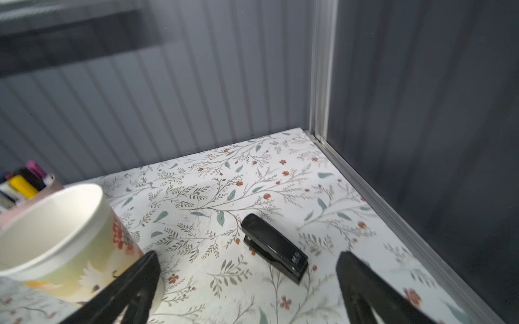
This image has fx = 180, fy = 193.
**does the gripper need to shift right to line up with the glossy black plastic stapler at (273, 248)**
yes

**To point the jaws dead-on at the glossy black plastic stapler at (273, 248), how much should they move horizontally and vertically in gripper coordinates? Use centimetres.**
right 2.8cm, down 12.1cm

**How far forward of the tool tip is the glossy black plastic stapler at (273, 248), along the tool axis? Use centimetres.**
roughly 10.5cm

